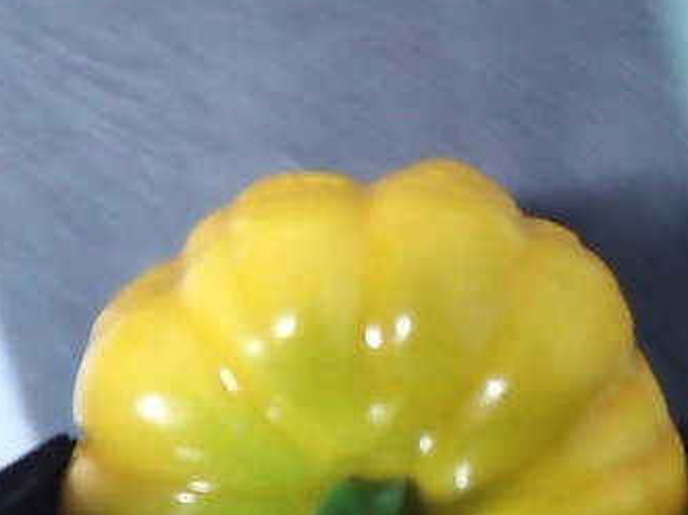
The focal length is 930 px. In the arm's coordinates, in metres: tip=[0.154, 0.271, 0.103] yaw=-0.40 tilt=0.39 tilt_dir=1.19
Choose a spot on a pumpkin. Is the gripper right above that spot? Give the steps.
Pumpkin: at (377, 451)
Going straight down, the gripper lands at: (377, 462)
Offset right in the image ≈ 0.000 m
Offset up in the image ≈ 0.008 m
Image right, in the arm's axes = (cos(yaw), sin(yaw)) = (cos(-0.40), sin(-0.40)) = (0.921, -0.389)
Image up, in the arm's axes = (-sin(yaw), cos(yaw)) = (0.389, 0.921)
Move = offset right * image right + offset up * image up = 0.000 * (0.921, -0.389) + 0.008 * (0.389, 0.921) = (0.003, 0.007) m
New position = tip + move = (0.154, 0.271) + (0.003, 0.007) = (0.157, 0.278) m
Length of the move = sqrt(0.003^2 + 0.007^2) = 0.008 m
Lined up (within 0.02 m)? 0.008 < 0.02, so yes
